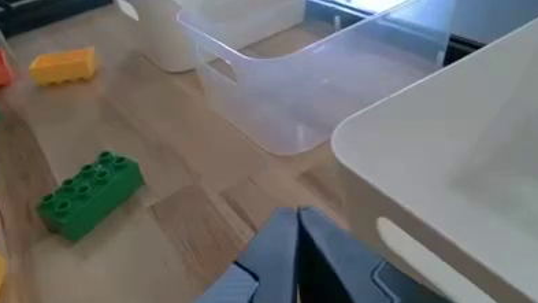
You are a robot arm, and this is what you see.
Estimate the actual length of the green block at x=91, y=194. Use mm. 69 mm
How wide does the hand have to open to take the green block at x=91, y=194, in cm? 3.4 cm
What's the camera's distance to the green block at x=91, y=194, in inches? 11.3 in
